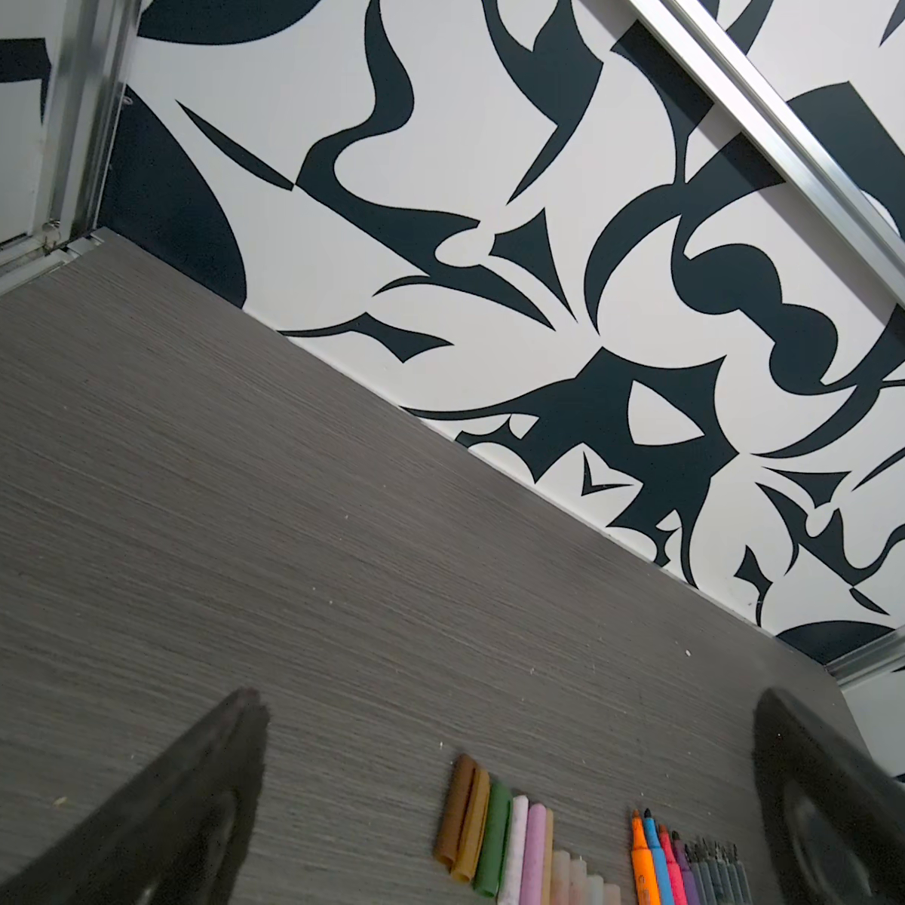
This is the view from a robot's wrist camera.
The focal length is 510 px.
Q1. gripper pushed 6.9 cm where it points... still short of the caps @ (498, 823)? Reply YES or NO.
A1. YES

Q2. how much sideways and how much vertical for the gripper to target the caps @ (498, 823)
Report lengths in cm.
A2. left 0.2; down 27.6

